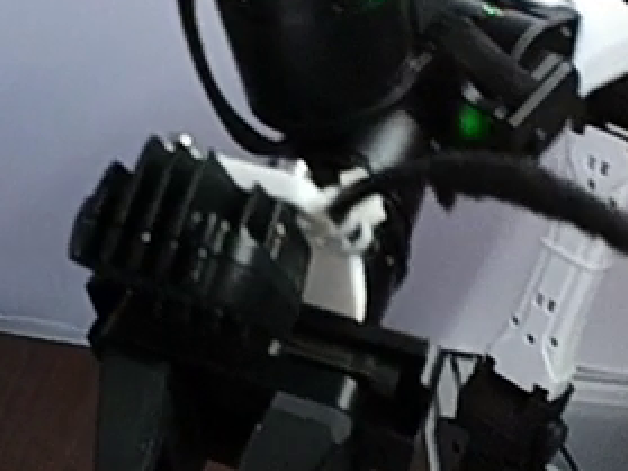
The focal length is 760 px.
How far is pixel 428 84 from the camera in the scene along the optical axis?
245 millimetres

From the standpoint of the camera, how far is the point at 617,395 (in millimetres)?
799

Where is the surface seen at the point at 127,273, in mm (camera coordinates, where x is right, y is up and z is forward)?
(-32, -6, 126)

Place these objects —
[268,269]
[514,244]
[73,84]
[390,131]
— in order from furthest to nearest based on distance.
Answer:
[514,244]
[73,84]
[390,131]
[268,269]

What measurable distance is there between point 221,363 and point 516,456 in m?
0.432

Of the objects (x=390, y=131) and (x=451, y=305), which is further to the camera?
(x=451, y=305)

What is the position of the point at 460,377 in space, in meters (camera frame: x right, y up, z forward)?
(0.160, -0.151, 0.803)

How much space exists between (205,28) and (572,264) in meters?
0.380

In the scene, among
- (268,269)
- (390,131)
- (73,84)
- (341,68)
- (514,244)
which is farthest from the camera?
(514,244)

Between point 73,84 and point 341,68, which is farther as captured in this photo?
point 73,84

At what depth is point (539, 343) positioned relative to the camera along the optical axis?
0.531m

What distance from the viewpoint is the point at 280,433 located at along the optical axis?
0.176m

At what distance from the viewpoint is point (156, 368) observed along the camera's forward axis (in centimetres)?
18.7

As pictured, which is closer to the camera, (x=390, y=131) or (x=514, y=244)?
(x=390, y=131)

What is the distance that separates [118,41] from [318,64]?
51.3 cm

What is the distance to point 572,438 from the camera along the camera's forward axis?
73.0 centimetres

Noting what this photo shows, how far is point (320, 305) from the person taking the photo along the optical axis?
0.193 meters

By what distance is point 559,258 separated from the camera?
1.702ft

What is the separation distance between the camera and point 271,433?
177 millimetres

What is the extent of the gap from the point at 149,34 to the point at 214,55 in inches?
2.48

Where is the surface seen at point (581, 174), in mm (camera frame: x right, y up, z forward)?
(187, 43, 508)

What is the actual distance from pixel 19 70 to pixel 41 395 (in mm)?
314

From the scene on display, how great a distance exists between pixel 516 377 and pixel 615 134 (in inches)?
7.47
